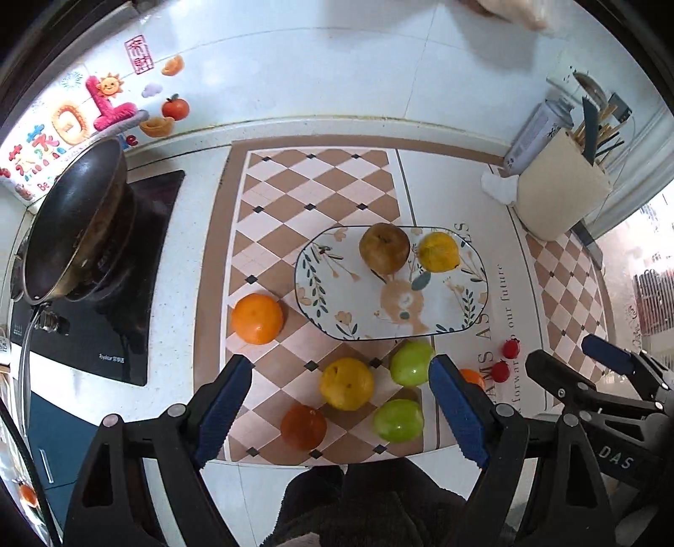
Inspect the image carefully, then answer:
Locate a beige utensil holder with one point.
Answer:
(560, 189)

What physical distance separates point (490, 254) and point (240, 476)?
126.8 cm

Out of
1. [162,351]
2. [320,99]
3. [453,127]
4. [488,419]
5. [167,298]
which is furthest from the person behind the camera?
[453,127]

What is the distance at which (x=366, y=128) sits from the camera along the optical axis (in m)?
0.44

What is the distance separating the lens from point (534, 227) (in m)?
0.40

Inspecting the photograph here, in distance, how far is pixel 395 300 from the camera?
34.9 centimetres

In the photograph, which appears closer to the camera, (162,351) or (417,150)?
(162,351)

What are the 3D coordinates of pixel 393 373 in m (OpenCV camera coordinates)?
(0.066, 0.107, 0.296)

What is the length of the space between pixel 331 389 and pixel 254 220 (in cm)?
27.8

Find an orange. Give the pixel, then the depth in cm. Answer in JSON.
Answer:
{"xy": [257, 319], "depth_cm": 29.2}

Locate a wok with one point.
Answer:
(76, 223)

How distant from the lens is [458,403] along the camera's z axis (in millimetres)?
84

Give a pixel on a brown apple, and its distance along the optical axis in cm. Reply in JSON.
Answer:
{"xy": [384, 247], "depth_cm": 31.1}

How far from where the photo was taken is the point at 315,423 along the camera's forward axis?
10.30 inches

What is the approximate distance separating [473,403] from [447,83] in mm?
507

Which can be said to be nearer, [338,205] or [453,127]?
[338,205]

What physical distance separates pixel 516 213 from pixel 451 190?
157mm

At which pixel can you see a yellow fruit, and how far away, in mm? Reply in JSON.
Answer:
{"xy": [439, 251], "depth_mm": 321}

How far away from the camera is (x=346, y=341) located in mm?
335

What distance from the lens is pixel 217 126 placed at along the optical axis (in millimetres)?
404

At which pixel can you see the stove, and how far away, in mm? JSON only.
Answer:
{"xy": [139, 337], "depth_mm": 310}

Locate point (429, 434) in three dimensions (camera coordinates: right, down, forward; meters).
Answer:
(0.125, 0.205, 0.298)

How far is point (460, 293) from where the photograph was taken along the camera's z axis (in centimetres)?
35.7
